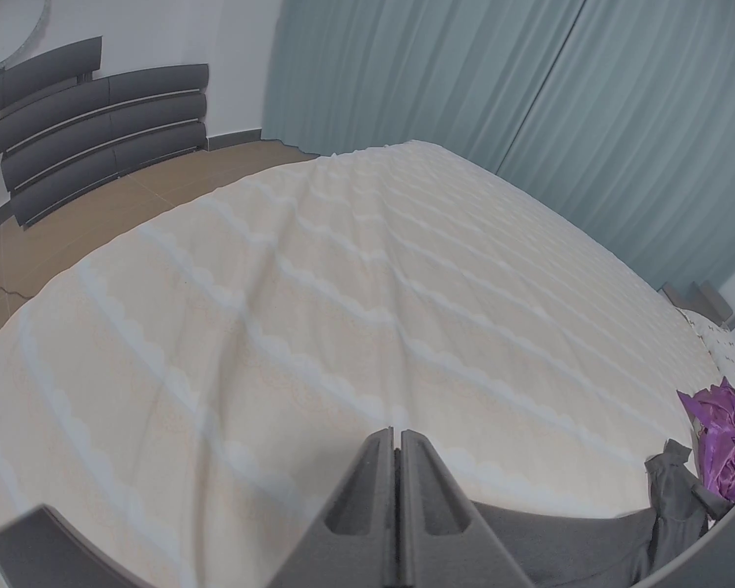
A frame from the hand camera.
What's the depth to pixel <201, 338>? About 6.7 in
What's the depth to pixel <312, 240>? About 10.9 in
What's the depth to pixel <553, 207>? About 44.2 in
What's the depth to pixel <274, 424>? About 5.7 in
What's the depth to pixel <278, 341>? About 7.3 in
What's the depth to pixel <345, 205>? About 13.9 in
